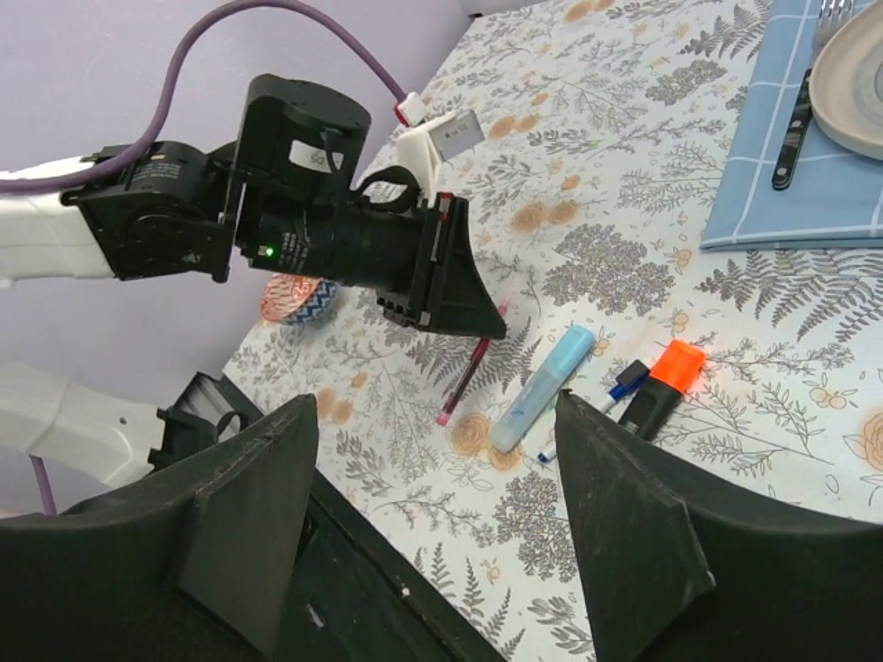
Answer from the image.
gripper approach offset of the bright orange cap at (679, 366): 5.6 in.
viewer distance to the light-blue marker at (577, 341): 16.8 in.
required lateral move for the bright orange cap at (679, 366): Right.
